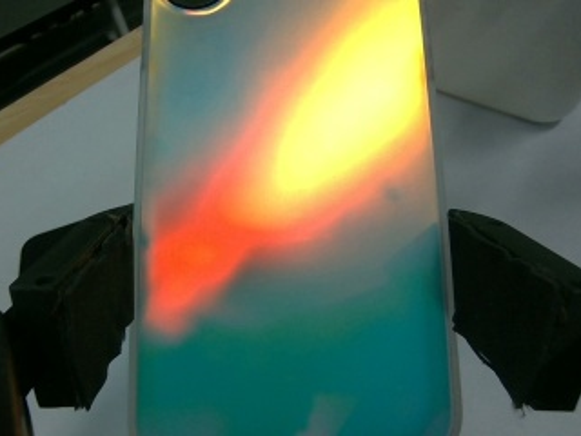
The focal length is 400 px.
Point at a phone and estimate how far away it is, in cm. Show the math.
Position in the image: (293, 340)
Endpoints: (137, 217), (440, 217)
Size in the image = 440 - 137 = 303 px
Real size ≈ 6.3 cm
Depth = focal length · real size / size in the image = 400 · 6.3 / 303 = 8.3 cm
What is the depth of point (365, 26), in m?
0.088
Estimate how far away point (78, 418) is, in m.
0.196
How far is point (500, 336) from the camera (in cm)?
7.4
